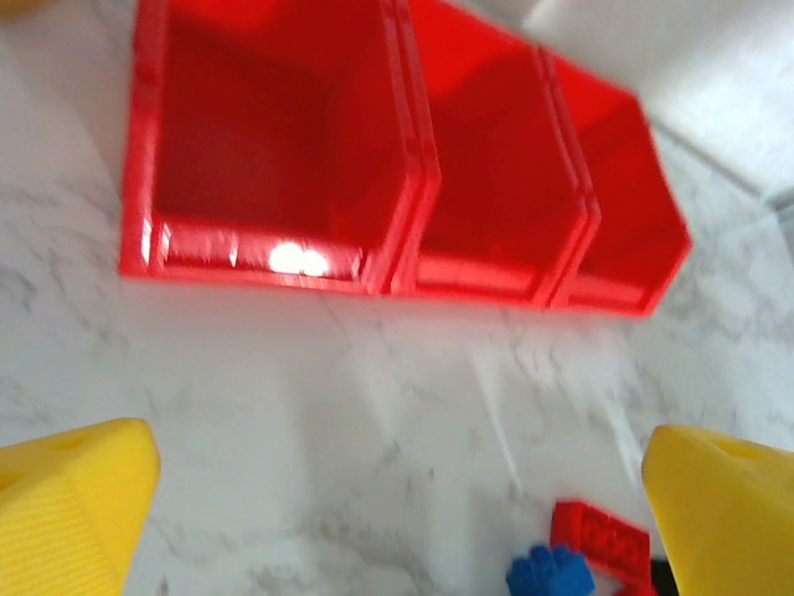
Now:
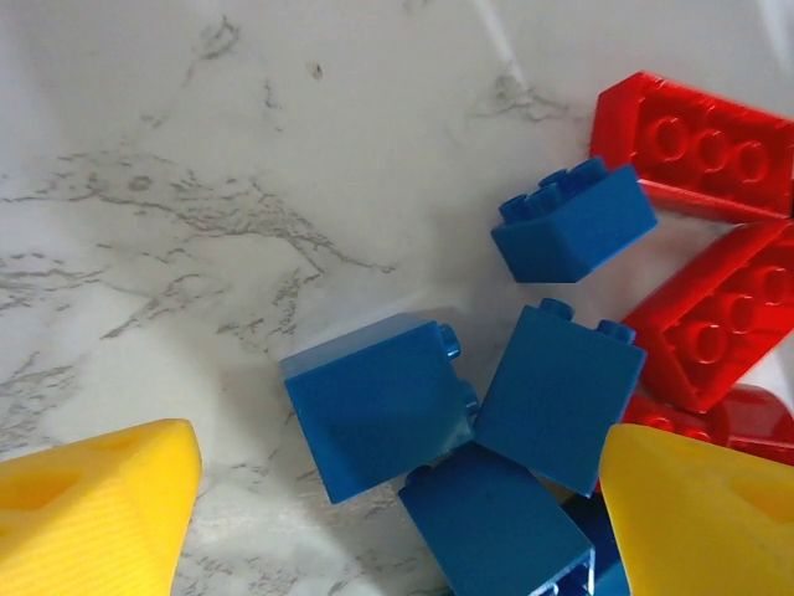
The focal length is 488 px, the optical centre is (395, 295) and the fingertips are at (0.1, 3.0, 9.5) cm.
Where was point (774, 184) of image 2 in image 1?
[642, 565]
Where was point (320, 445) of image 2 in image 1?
out of view
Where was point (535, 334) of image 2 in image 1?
out of view
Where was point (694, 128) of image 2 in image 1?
[604, 531]
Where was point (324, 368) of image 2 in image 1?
out of view
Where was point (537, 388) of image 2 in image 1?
out of view
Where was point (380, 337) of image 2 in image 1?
out of view
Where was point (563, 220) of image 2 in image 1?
[556, 584]
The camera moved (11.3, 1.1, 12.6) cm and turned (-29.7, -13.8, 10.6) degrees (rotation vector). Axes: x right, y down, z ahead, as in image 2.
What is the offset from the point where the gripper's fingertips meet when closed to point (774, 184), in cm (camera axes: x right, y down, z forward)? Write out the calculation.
Same point in image 1: (642, 565)
Lens distortion: too large to triangulate
Estimated depth ~ 15.6 cm
Right of the camera ~ 12.3 cm
Down from the camera ~ -3.6 cm
Offset = (right, down, depth) - fingertips = (12.3, -3.6, 15.6) - (0.1, 3.0, 9.5) = (12.2, -6.6, 6.1) cm
Between the fingers? no
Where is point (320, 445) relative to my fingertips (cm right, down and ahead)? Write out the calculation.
Same point in image 1: out of view, so can't triangulate
Estimated depth ~ 11.1 cm
Right of the camera = (x - centre x) * depth / focal length = (320 - 395) * 11.1 / 488 = -1.7 cm
Down from the camera = (y - centre y) * depth / focal length = (445 - 295) * 11.1 / 488 = 3.4 cm
Offset = (right, down, depth) - fingertips = (-1.7, 3.4, 11.1) - (0.1, 3.0, 9.5) = (-1.8, 0.4, 1.6) cm
Between the fingers? maybe
